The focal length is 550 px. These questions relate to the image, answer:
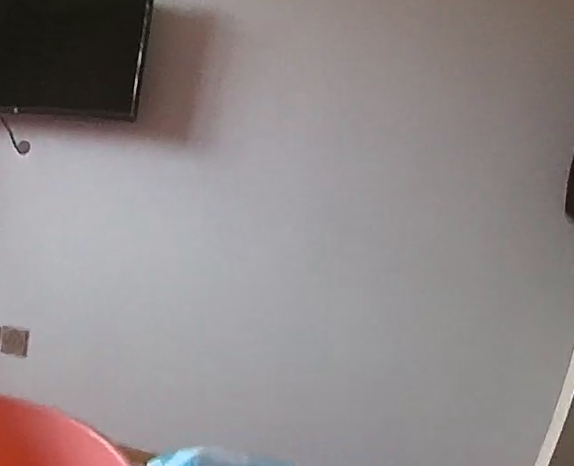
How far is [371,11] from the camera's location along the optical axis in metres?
1.556

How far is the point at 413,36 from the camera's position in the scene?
1.560m

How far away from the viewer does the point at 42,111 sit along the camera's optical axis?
56.75 inches

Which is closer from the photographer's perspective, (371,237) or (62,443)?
(62,443)

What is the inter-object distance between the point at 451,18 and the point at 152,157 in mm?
1028

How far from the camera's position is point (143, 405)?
5.125ft

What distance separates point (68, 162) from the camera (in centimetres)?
153.7

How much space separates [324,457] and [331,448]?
3.7 cm

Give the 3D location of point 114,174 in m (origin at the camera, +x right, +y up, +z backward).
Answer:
(-0.495, 0.182, -1.543)

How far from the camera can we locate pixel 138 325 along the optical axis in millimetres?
1556

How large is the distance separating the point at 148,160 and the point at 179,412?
0.764 metres

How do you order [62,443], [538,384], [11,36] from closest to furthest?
[62,443]
[11,36]
[538,384]

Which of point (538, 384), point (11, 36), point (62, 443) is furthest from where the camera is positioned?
point (538, 384)

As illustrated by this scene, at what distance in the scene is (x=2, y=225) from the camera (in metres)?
1.535

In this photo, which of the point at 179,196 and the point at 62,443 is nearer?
the point at 62,443

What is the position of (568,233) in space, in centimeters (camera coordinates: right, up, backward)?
(90.9, 5.1, -158.5)

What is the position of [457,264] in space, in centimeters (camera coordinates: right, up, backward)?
(51.2, -7.0, -157.8)

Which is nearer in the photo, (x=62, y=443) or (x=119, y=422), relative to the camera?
(x=62, y=443)

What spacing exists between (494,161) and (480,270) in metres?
0.327

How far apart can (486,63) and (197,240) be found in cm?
105.7

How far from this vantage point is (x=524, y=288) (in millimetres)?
1587

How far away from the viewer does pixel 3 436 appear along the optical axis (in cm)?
27.1

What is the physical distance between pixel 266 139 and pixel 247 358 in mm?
635
